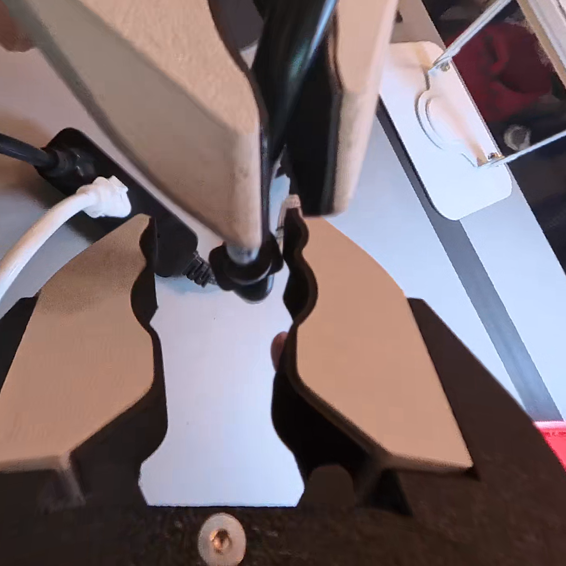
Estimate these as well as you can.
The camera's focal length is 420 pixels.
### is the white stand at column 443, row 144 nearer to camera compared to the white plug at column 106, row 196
No

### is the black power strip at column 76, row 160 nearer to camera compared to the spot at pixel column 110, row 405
No

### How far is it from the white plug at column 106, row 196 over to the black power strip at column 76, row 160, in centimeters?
3.3 cm

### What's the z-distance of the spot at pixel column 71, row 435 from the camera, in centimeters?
6.3 cm

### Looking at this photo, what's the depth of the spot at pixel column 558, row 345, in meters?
0.548 m

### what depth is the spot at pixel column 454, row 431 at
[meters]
0.072 m

